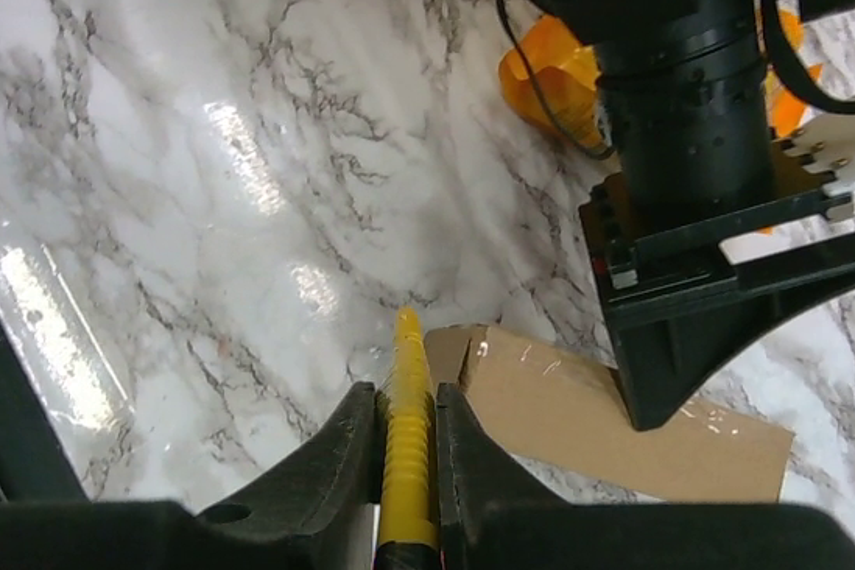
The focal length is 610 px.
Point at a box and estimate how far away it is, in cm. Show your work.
Position in the image: (545, 401)
Edges: (583, 474), (613, 383)
Size in pixels = √((613 − 583)² + (474 − 383)²) = 96 px
Real size ≈ 4.5 cm
Distance = focal length × real size ÷ size in pixels = 610 × 4.5 ÷ 96 = 28.6 cm
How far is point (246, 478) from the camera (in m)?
0.330
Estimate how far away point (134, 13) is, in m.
0.337
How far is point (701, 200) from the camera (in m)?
0.230
